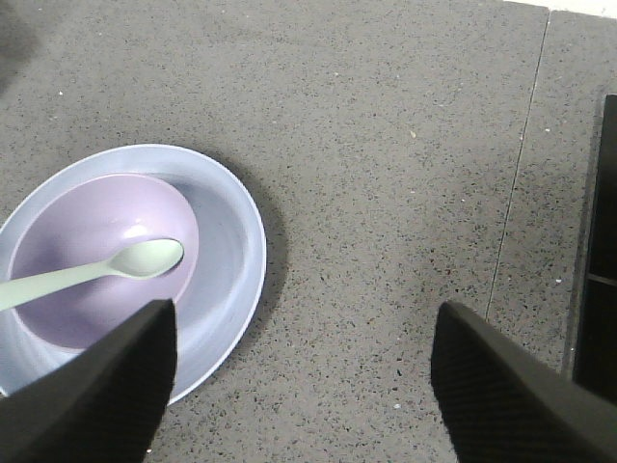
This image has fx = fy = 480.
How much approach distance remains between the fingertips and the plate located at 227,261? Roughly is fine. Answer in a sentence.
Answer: The remaining forward travel before the fingers are even with the plate located at 227,261 is 9 inches.
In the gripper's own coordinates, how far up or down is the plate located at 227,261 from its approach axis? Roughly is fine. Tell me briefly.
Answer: Move 4 inches down.
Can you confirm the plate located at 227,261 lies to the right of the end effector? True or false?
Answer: false
